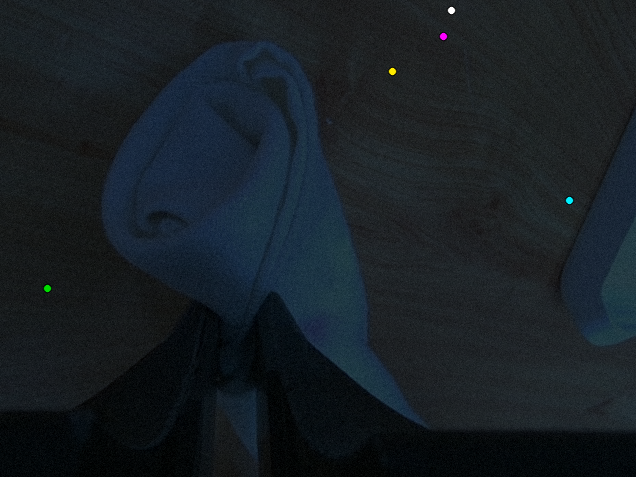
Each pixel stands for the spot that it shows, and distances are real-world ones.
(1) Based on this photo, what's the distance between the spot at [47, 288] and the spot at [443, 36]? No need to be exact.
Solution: Around 14 cm.
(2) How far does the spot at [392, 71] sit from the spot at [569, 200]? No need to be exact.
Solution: Around 12 cm.
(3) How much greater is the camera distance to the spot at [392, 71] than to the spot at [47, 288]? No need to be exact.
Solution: Around 3 cm.
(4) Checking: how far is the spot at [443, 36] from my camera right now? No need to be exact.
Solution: Around 18 cm.
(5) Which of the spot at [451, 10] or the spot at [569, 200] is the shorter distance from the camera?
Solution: The spot at [451, 10].
